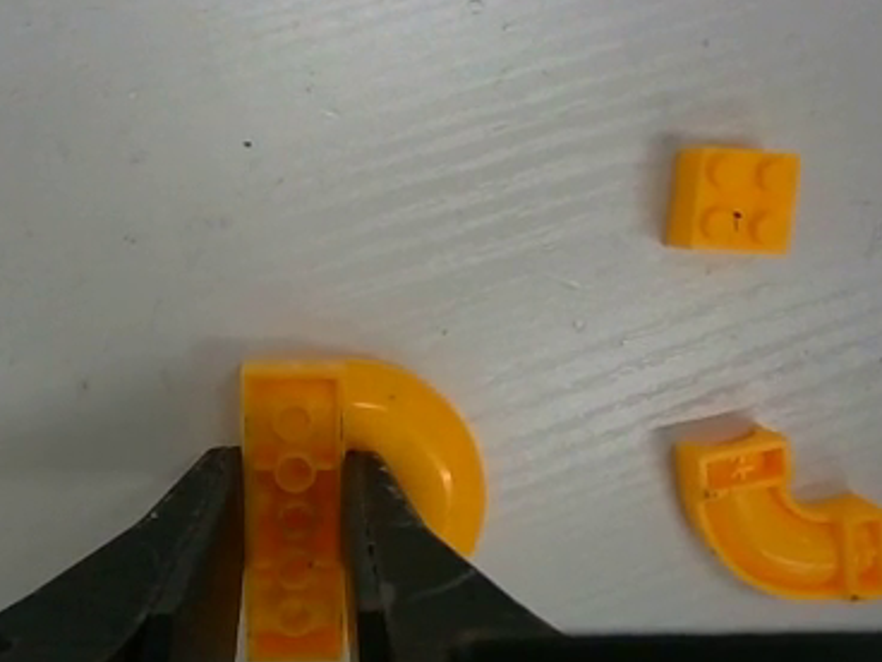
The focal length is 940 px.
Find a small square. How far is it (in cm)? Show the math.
Location: (734, 197)
Edges: (667, 192), (793, 206)
Span in pixels = sqrt((793 - 667)**2 + (206 - 192)**2) = 127 px
Real span ~ 1.9 cm
Depth = focal length * real span / span in pixels = 940 * 1.9 / 127 = 14.1 cm
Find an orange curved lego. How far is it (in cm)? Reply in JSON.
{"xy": [430, 435], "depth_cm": 14.8}
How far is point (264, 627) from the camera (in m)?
0.14
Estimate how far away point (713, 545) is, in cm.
15.7
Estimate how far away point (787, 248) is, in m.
0.15
